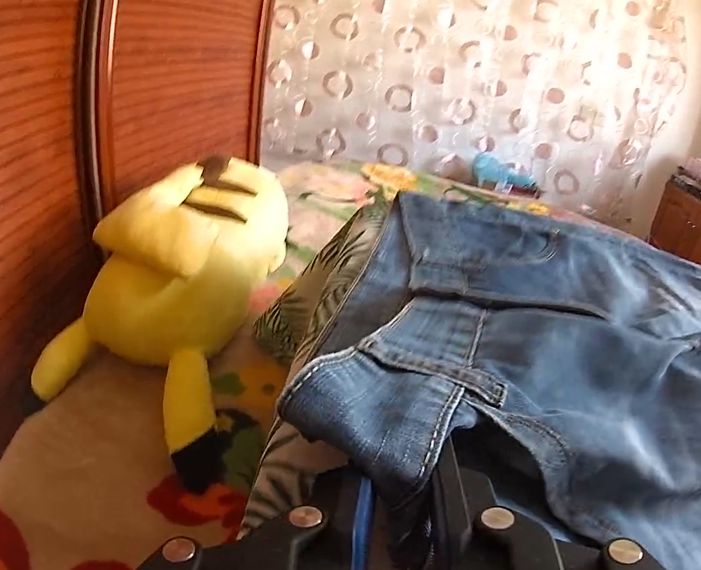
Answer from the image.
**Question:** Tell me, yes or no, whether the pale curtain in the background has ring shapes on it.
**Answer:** Yes, the curtain is patterned with ring shapes.

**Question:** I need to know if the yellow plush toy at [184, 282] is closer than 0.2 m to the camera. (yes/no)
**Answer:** no

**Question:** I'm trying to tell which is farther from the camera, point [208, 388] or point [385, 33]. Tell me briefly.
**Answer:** Looks like point [385, 33].

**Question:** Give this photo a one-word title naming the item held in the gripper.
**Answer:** Jeans

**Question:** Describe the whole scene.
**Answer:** A dark gripper is holding a pair of blue denim jeans by the waistband over a bed with floral bedding. A yellow plush toy with black-tipped ears lies to the left beside reddish-brown wood panels. A light patterned curtain hangs at the back, and part of a wooden cabinet shows at the right edge.

